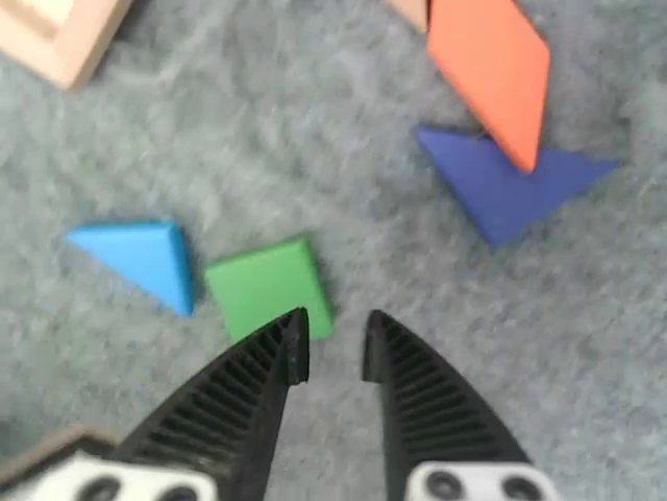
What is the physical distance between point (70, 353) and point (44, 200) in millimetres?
58

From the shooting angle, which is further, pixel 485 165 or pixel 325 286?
pixel 325 286

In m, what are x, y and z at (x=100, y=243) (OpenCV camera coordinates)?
(-0.073, 0.000, 0.153)

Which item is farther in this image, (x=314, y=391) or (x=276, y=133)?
(x=314, y=391)

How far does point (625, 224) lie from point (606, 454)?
10.1cm

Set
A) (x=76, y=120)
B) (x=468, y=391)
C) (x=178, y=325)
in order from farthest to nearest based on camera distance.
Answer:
(x=178, y=325), (x=76, y=120), (x=468, y=391)

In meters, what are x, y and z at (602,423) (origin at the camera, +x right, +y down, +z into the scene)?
(0.112, 0.073, 0.194)

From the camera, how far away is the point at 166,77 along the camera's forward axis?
5.77 inches

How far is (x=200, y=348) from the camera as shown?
6.99 inches

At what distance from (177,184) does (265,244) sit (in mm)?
35

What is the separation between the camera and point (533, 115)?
14.3 cm

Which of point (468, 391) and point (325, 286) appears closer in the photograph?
point (468, 391)

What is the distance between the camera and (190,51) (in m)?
0.145

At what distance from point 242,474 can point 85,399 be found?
131mm

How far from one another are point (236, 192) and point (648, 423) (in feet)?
0.627

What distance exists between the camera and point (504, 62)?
0.140 meters

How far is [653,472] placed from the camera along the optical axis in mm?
204

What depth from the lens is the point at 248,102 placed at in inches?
5.90

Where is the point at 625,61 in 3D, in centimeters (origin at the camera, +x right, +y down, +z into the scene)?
(9.4, -5.8, 14.9)

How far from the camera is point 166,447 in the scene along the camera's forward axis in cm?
8.0

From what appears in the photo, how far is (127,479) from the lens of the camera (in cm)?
7.2

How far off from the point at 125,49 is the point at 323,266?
0.093 m

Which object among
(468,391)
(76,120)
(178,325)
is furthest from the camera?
(178,325)
